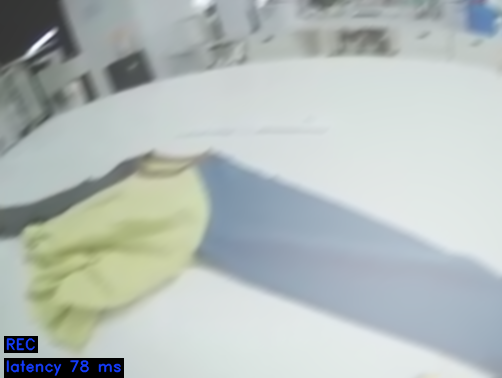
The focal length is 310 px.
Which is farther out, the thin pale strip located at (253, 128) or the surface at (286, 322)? the thin pale strip located at (253, 128)
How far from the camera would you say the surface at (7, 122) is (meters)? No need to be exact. 4.00 m
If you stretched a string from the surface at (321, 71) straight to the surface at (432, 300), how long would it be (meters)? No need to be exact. 0.72 m
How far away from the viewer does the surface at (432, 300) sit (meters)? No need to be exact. 0.19 m
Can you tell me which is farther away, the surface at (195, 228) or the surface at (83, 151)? the surface at (83, 151)
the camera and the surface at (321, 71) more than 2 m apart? no
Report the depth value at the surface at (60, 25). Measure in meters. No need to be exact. 2.56 m
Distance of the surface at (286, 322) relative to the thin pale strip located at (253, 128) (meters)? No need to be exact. 0.38 m
